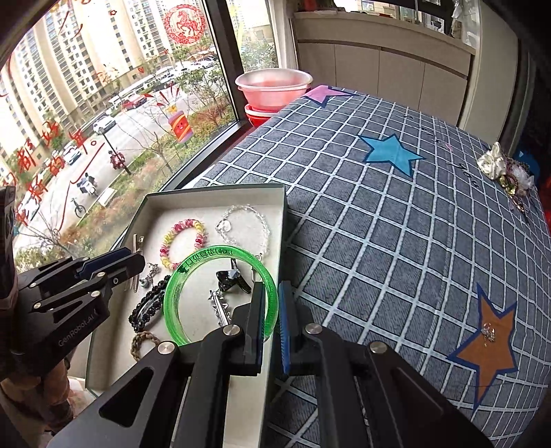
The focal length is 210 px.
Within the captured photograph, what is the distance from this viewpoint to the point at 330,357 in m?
0.06

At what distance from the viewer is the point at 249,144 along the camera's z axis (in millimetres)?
354

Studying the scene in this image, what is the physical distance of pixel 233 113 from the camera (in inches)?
45.29

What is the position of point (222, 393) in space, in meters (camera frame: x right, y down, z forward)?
(-0.014, 0.047, 0.050)

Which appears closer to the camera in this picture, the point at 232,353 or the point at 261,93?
the point at 232,353

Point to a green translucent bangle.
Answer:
(220,251)

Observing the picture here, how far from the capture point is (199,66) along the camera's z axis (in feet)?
2.54

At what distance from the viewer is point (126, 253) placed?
0.17m

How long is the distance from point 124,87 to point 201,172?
59.8 centimetres

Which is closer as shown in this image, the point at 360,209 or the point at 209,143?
the point at 360,209

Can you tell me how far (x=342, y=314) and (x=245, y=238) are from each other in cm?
13.4

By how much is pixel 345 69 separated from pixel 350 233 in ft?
4.42

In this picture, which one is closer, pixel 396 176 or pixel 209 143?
pixel 396 176

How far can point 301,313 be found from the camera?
93mm

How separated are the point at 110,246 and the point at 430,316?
1.09 m

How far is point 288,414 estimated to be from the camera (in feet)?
0.45

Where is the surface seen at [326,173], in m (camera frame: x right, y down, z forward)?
(0.082, -0.090, 0.289)

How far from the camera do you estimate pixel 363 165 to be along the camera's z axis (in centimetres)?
28.3
